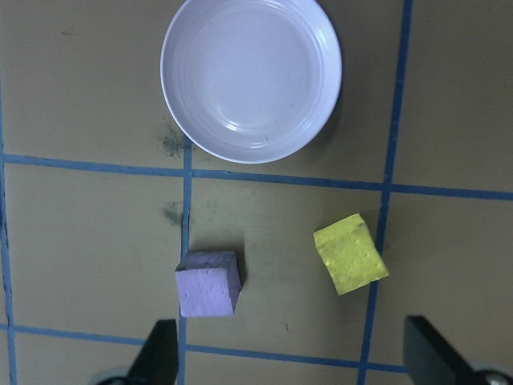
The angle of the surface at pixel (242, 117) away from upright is 89°.
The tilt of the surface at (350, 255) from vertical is 89°.
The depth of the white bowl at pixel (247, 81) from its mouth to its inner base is 0.9 in.
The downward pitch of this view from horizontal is 79°.
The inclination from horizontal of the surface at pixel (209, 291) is 1°.
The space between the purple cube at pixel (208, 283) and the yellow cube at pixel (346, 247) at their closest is 3.8 in.
